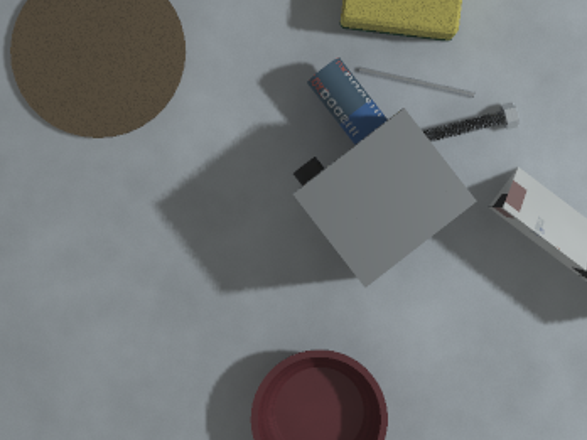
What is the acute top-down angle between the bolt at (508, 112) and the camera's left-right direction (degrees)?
14 deg
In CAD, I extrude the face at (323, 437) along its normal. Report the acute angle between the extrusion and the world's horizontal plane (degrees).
90 deg
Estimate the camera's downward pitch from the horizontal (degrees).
88 deg
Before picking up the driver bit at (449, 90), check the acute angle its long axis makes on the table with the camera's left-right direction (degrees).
13 deg
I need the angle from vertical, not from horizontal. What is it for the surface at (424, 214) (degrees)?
90 deg
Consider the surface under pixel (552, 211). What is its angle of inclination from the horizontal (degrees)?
59 deg
